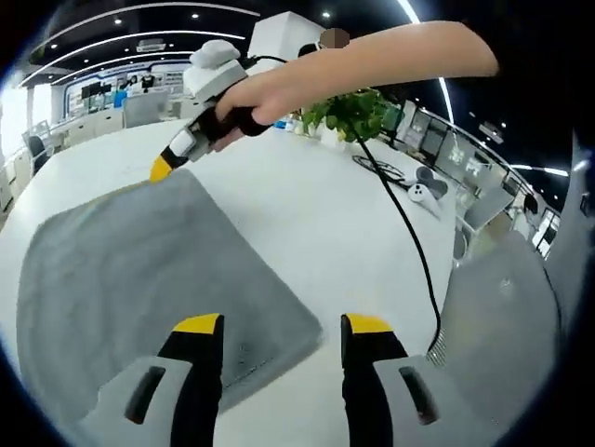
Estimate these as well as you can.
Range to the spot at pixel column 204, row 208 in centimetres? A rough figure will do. 27
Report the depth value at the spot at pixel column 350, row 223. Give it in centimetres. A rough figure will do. 33
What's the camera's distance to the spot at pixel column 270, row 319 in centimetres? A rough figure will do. 17
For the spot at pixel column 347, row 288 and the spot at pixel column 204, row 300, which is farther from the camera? spot at pixel column 347, row 288
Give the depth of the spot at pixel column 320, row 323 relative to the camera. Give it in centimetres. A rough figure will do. 17
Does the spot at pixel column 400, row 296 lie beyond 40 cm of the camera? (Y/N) N
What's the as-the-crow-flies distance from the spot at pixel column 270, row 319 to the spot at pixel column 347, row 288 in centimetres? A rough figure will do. 10
